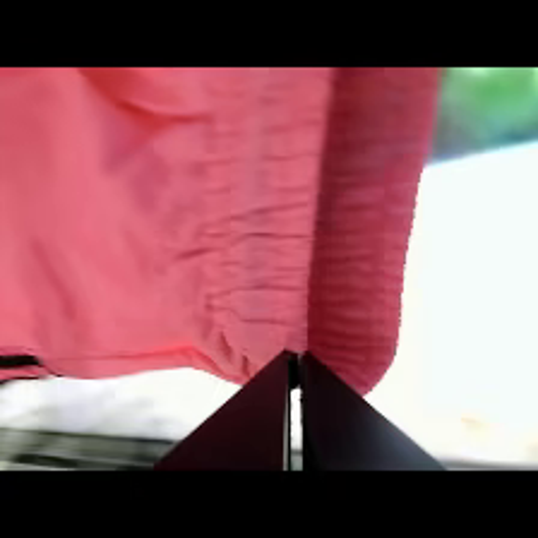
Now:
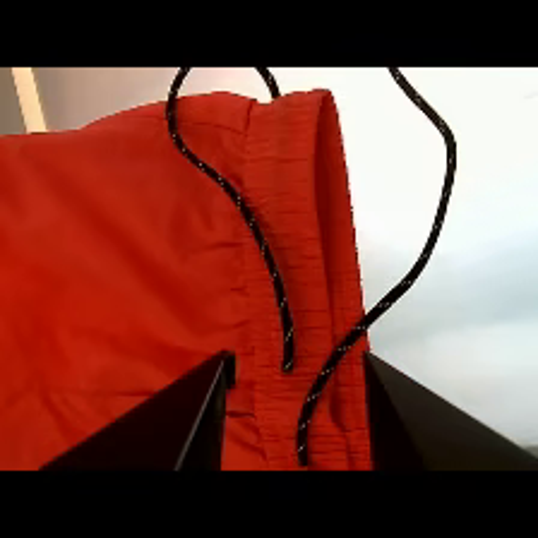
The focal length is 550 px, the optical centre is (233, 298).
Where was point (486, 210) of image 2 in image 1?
out of view
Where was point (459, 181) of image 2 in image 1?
out of view
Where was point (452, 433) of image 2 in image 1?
on the gripper
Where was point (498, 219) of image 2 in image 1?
out of view
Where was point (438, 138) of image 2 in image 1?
out of view
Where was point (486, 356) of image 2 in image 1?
out of view
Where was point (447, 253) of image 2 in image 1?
out of view
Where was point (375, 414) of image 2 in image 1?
on the gripper
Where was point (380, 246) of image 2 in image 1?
out of view
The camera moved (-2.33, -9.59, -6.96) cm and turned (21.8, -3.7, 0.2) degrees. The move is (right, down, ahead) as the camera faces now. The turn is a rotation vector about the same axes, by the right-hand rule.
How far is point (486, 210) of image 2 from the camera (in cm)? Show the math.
Same point in image 1: out of view, so can't triangulate
Depth by eye ≈ 27.7 cm
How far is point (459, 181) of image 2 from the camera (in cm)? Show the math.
Same point in image 1: out of view, so can't triangulate
Depth by eye ≈ 28.2 cm
